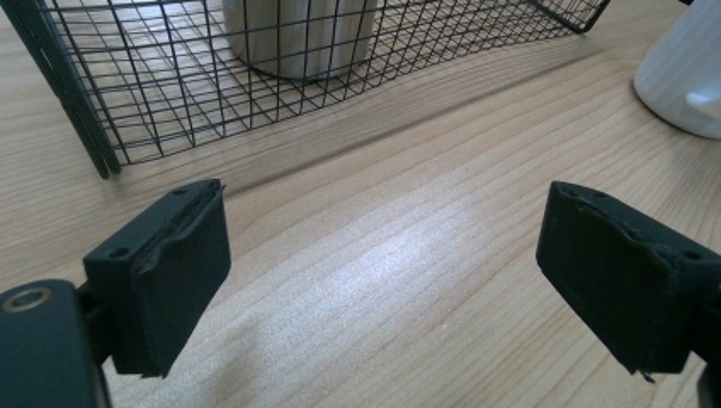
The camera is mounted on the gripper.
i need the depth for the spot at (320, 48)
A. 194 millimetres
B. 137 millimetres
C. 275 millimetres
A
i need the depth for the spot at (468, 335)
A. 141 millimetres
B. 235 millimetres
A
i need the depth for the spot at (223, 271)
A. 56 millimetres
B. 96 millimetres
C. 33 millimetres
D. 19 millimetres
B
